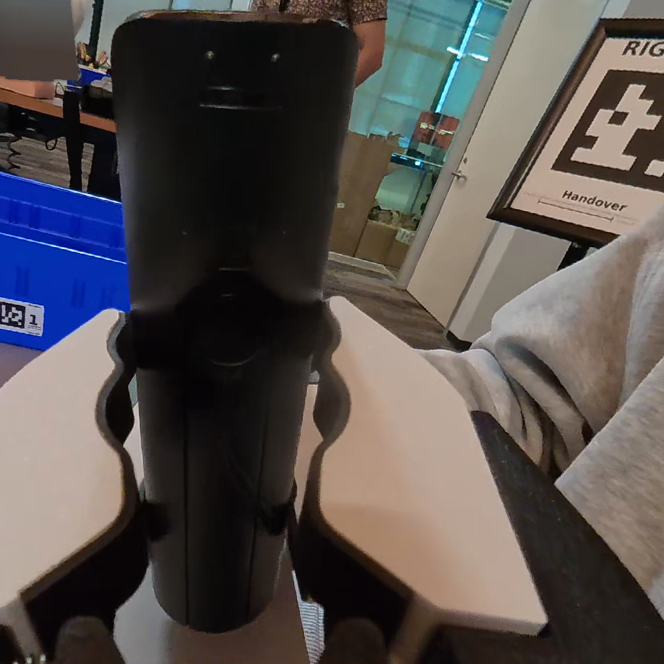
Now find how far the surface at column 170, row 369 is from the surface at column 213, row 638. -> Approx. 0.203 m.
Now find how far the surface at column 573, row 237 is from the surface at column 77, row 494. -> Approx. 0.857 m.
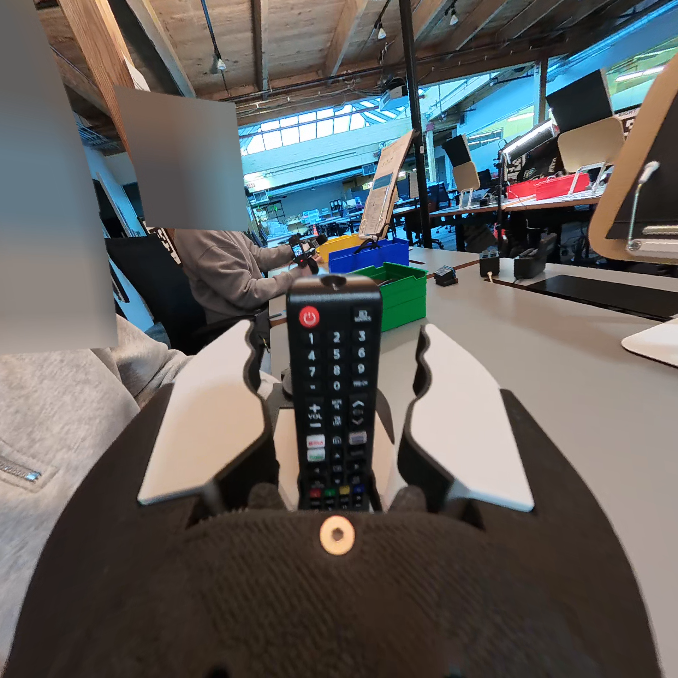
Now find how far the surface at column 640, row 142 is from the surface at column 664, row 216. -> Approx. 0.106 m.
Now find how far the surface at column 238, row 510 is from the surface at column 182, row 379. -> Approx. 0.043 m.
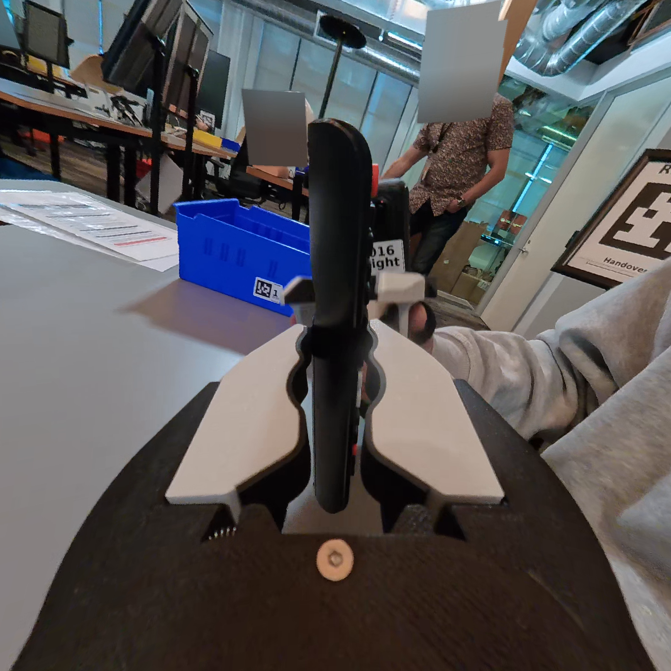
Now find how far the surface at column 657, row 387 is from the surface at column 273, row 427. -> Approx. 0.299 m.
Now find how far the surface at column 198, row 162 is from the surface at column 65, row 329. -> Approx. 4.279 m.
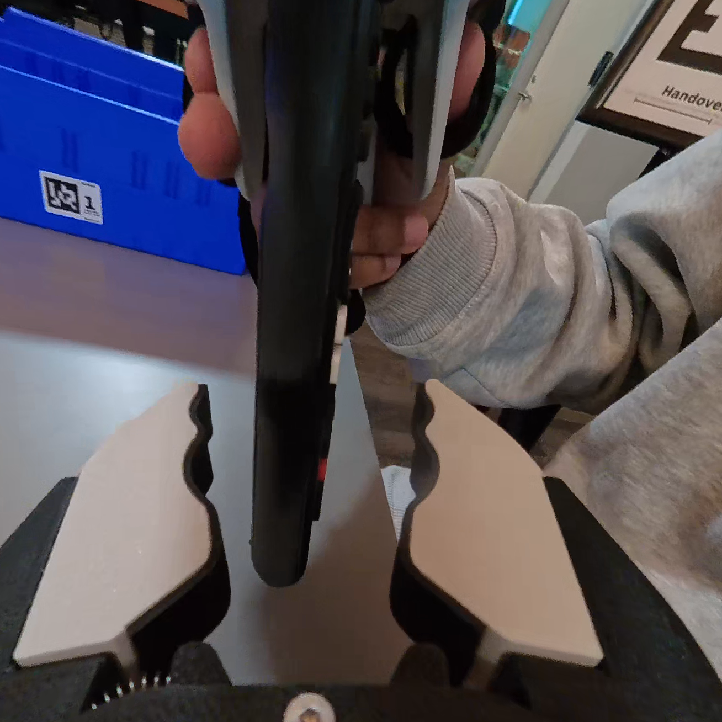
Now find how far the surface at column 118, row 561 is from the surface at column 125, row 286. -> Approx. 0.300 m.
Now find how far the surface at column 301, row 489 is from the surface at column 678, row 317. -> Approx. 0.277 m.
